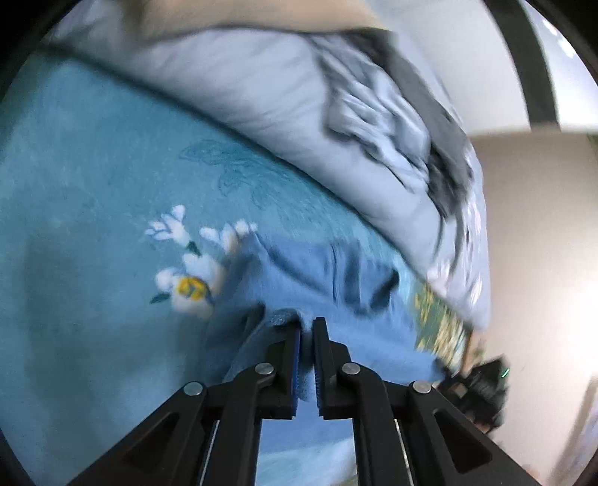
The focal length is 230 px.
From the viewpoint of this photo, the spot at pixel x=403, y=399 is 0.061m away.
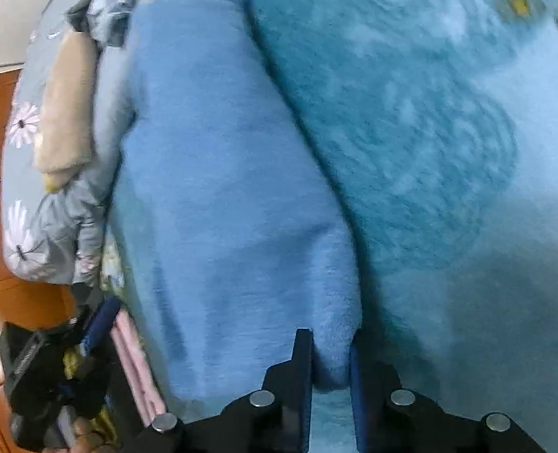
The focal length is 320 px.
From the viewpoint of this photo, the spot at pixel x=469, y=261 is 0.112m away.
